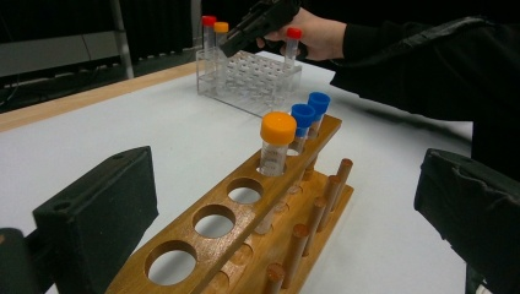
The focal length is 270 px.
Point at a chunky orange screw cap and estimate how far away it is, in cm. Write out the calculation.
Position in the image: (279, 123)
Edge pixels: (261, 128), (294, 128)
Apparent span = 294 - 261 = 33 px
True span: about 1.9 cm
Distance from the camera = focal length * true span / apparent span = 270 * 1.9 / 33 = 15.5 cm
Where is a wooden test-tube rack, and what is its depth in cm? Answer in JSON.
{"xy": [229, 248], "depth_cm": 13.2}
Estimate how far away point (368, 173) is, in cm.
32.9
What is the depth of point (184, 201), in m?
0.26
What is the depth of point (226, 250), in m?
0.13
